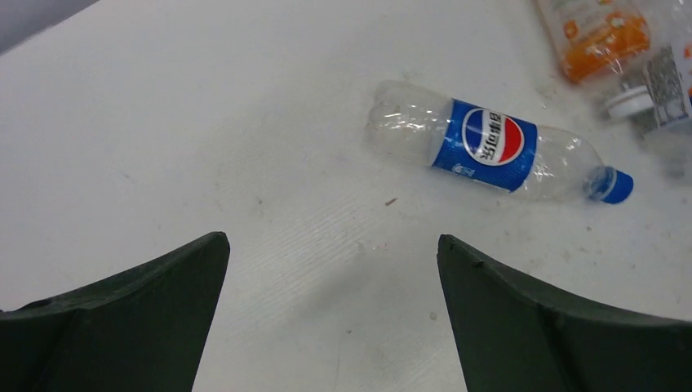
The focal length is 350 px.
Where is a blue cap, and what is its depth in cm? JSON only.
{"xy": [611, 184], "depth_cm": 30.5}
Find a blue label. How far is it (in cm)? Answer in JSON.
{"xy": [486, 154], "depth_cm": 28.9}
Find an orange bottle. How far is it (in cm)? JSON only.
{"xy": [596, 28], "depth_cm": 30.2}
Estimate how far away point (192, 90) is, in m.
0.36
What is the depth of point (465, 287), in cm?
11.5
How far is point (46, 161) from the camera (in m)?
0.35
